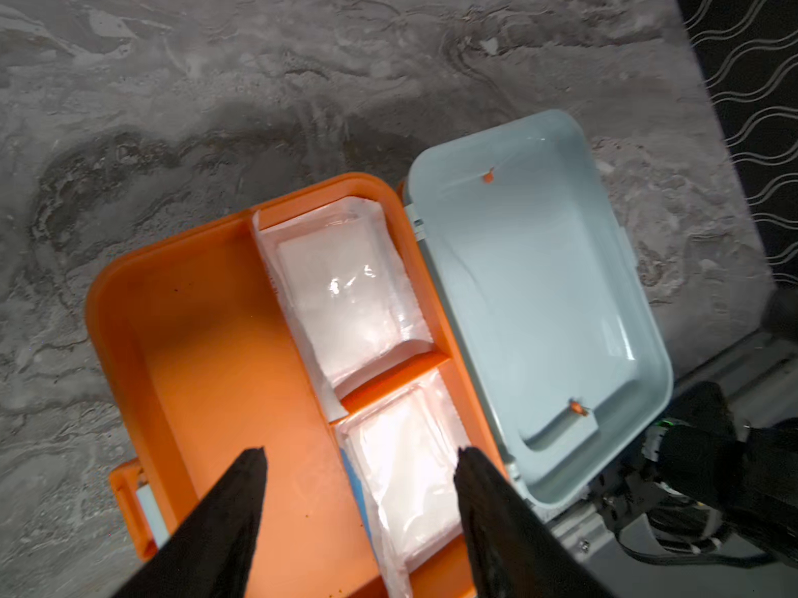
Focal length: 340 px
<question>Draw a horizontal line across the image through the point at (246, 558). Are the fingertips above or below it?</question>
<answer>above</answer>
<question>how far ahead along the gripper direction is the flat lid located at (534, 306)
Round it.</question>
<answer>15 centimeters</answer>
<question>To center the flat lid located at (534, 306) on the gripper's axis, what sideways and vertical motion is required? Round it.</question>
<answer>12 centimeters to the right, then 4 centimeters down</answer>
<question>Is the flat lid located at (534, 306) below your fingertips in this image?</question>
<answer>no</answer>
